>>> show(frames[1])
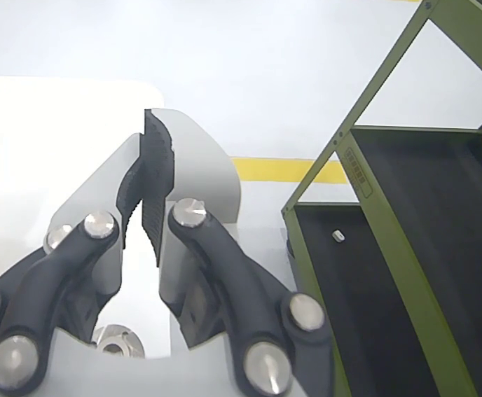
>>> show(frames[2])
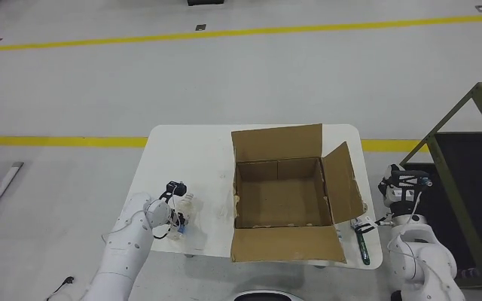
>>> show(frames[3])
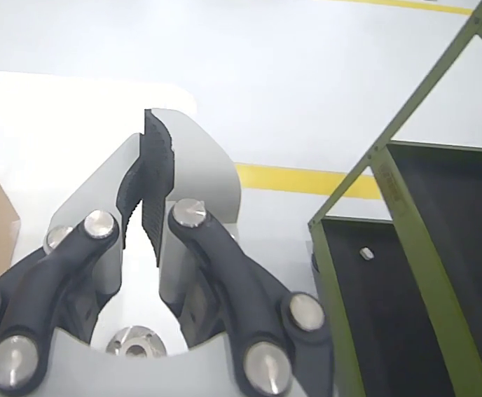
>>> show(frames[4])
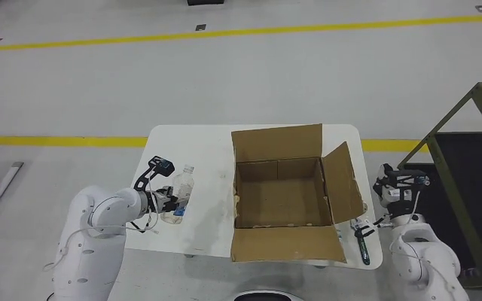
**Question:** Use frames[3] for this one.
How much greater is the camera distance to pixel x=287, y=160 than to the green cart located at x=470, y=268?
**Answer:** Approximately 61.6 cm.

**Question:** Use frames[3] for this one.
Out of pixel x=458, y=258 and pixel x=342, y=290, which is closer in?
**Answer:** Closer: pixel x=458, y=258

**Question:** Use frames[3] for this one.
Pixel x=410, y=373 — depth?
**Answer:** The depth is 87.0 cm.

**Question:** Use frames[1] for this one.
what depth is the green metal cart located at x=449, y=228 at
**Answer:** Approximately 73.6 cm.

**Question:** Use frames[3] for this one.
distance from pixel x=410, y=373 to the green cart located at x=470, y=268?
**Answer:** Estimated: 31.6 cm.

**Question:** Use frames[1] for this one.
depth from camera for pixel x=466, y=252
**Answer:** It's roughly 71.6 cm from the lens.

